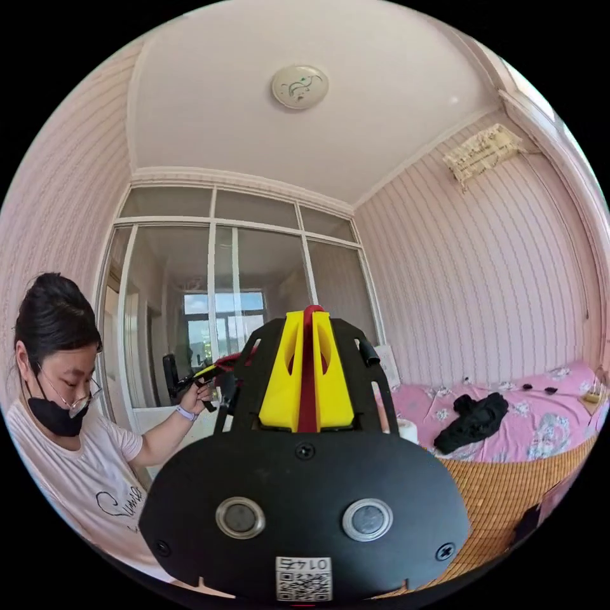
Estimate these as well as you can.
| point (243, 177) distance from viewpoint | 65.0 inches |
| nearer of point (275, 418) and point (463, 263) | point (275, 418) |
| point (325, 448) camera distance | 1.8 inches |
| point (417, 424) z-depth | 37.5 inches |
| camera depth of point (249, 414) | 2.3 inches |
